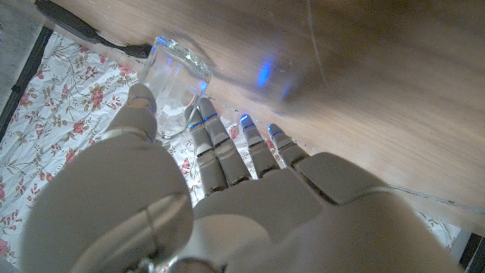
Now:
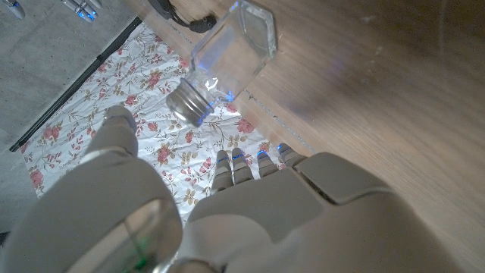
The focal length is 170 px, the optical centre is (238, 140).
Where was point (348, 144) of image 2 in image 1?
[299, 127]
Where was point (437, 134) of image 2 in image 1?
[348, 126]
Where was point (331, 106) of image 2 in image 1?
[278, 108]
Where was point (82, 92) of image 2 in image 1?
[13, 136]
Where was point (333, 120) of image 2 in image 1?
[283, 115]
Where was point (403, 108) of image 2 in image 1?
[324, 113]
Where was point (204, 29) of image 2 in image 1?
[143, 56]
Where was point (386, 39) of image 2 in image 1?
[299, 81]
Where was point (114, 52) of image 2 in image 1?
[33, 77]
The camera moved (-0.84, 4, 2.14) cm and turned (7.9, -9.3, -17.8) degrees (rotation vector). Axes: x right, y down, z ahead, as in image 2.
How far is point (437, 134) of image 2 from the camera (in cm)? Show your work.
Match in image 1: (348, 126)
Lens distortion: small
Corrected for the turn = (348, 126) rotated by (-7.9, 9.3, 17.8) degrees = (389, 193)
Disparity in y = 193 − 134 = 59 px
Pixels from centre = 193 − 140 = 53 px
Depth = (focal length × move down − pixels from centre × move ahead) / disparity = (170 × 4 − 53 × 2.14) / 59 = (680 − 113.42) / 59 = 566.58 / 59 = 9.6 cm
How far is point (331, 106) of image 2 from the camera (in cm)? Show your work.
Match in image 1: (278, 108)
Lens distortion: small
Corrected for the turn = (278, 108) rotated by (-7.9, 9.3, 17.8) degrees = (312, 149)
Disparity in y = 149 − 106 = 43 px
Pixels from centre = 149 − 140 = 9 px
Depth = (focal length × move down − pixels from centre × move ahead) / disparity = (170 × 4 − 9 × 2.14) / 43 = (680 − 19.26) / 43 = 660.74 / 43 = 15.4 cm
